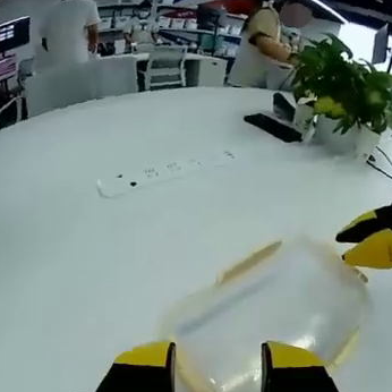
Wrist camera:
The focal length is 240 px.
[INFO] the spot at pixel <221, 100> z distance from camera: 84.4 centimeters
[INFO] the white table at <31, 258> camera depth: 24.9 centimeters
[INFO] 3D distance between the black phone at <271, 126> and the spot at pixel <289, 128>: 5.3 centimeters
